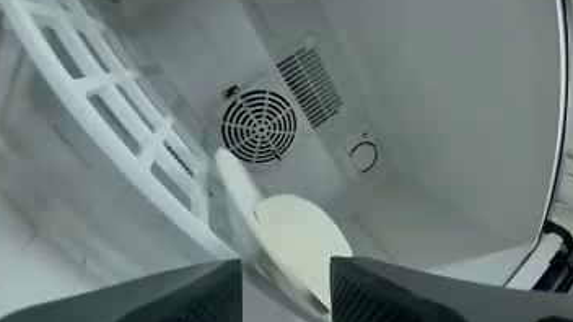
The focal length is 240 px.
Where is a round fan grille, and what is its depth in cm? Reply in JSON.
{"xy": [259, 126], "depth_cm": 24.4}
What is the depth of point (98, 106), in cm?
7.2
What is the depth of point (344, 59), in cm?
26.1
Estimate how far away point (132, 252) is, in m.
0.25
